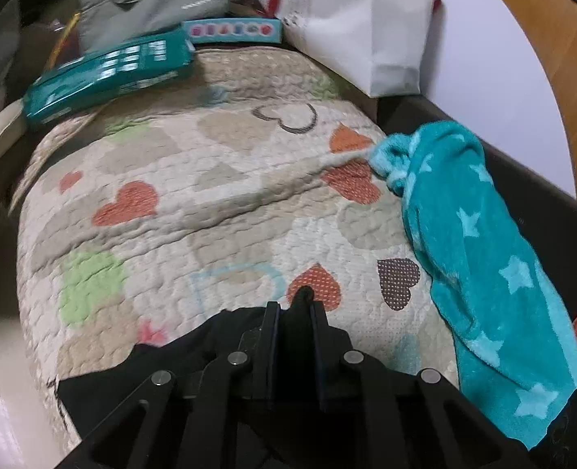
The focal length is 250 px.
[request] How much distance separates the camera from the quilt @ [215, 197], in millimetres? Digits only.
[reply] 271
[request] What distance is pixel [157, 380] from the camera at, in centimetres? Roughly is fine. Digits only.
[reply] 6
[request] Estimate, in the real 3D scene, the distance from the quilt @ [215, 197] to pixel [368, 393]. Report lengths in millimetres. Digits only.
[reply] 252
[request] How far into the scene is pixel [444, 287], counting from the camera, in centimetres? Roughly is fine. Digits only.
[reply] 28
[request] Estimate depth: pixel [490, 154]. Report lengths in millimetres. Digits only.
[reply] 327
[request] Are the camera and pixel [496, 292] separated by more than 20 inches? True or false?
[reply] false
